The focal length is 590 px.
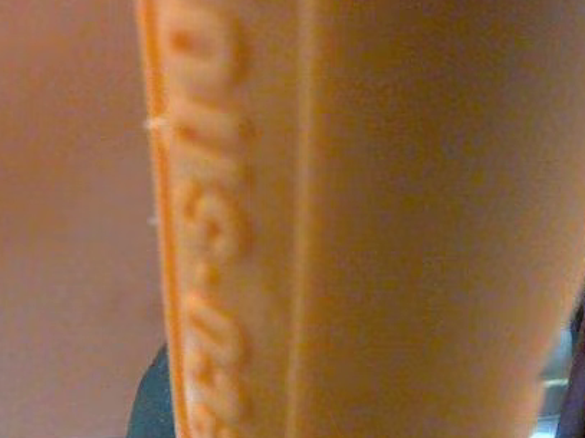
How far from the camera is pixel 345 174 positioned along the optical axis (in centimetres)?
4.9

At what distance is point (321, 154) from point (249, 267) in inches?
0.54

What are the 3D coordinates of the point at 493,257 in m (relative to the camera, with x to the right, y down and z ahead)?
(0.017, 0.003, 0.051)

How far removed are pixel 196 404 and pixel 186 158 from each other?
2.9 centimetres

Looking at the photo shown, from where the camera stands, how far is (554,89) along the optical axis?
4.6 centimetres

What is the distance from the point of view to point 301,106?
47 mm

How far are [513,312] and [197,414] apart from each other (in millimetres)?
36

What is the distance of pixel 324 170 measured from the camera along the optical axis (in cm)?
4.9

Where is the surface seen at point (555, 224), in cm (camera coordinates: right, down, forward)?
(2.2, 0.1, 5.2)

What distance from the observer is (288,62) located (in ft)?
0.153

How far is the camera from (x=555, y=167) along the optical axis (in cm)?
4.9

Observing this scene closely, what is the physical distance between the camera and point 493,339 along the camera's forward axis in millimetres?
54

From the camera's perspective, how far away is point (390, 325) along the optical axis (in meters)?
0.053

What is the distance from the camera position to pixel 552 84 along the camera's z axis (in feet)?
0.151

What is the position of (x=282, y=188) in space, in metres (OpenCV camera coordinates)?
(-0.001, -0.003, 0.051)
